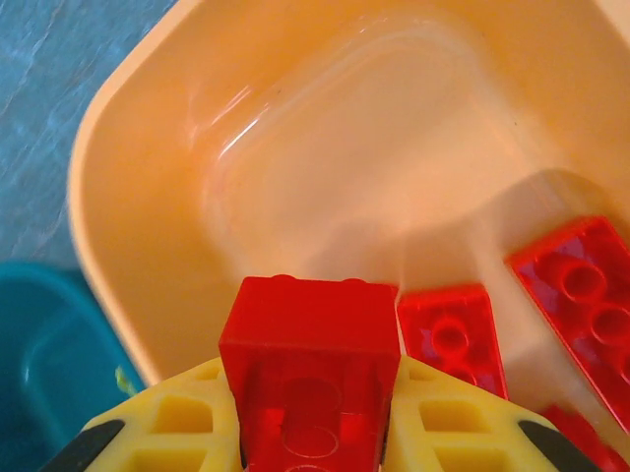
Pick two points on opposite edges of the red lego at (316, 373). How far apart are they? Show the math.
Physical size ≈ 2.8 cm
Edges: (226, 373), (396, 373)
Apparent size = 396 - 226 = 170 px
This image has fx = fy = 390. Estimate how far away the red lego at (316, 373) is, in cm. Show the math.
Depth = focal length · physical size / apparent size = 390 · 2.8 / 170 = 6.4 cm
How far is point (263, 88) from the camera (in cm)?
15.5
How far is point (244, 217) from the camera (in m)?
0.18
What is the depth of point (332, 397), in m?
0.07
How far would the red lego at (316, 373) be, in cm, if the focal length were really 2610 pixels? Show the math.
Depth = focal length · physical size / apparent size = 2610 · 2.8 / 170 = 43.0 cm
